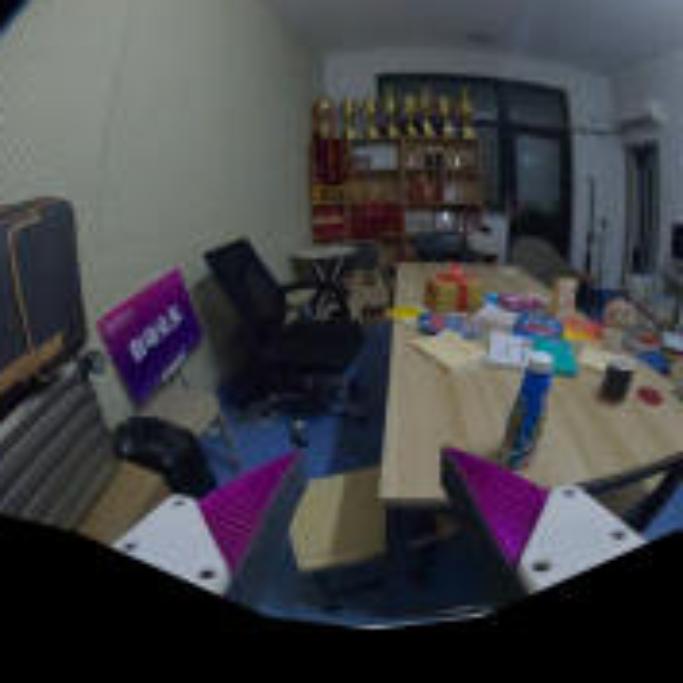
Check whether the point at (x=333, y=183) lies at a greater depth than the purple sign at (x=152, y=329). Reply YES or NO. YES
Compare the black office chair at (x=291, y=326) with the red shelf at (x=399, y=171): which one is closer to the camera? black office chair
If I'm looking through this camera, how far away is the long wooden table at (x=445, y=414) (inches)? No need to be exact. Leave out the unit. 28
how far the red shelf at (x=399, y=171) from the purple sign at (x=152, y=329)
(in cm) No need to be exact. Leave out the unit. 299
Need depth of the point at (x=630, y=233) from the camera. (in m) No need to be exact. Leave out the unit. 2.89
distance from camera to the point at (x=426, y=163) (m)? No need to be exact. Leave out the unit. 3.21
